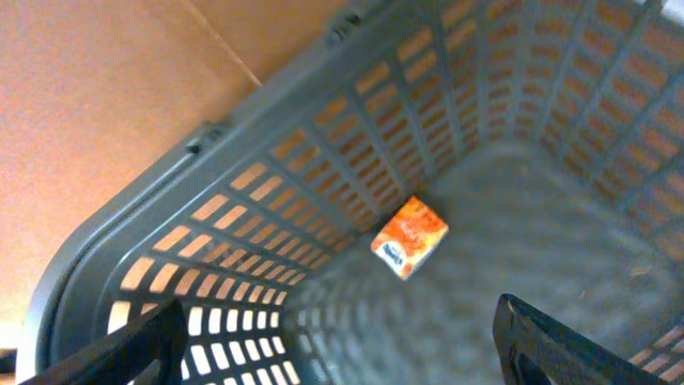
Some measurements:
I'm trying to figure out if pixel 46,144 or pixel 615,191 is closer to the camera. Which? Reply in plain English.
Answer:
That would be pixel 46,144.
I'm trying to figure out if pixel 523,170 or pixel 228,251 is closer to the camera. Which? Reply in plain English.
Answer:
That would be pixel 228,251.
I'm trying to figure out if pixel 95,317 or pixel 658,229 is closer to the camera. Which? Reply in plain English.
Answer:
That would be pixel 95,317.
Depth to pixel 211,252, please. Use centimeters. Round it. Reply in plain English.
Answer:
It's roughly 28 centimeters from the lens.
